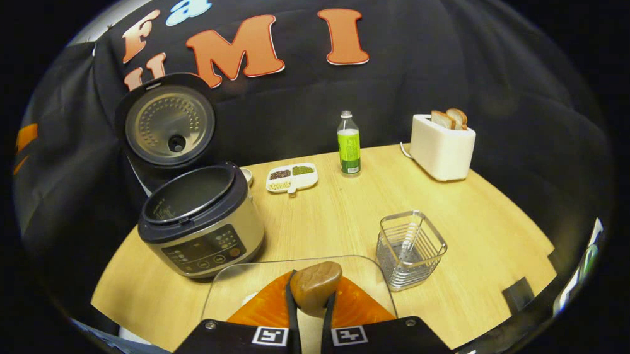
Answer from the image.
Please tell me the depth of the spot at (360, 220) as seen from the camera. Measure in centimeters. 42.5 cm
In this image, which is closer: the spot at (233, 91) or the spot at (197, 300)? The spot at (197, 300)
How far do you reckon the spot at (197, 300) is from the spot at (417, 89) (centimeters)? 103.0 cm
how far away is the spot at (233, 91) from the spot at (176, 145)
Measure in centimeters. 38.7 cm
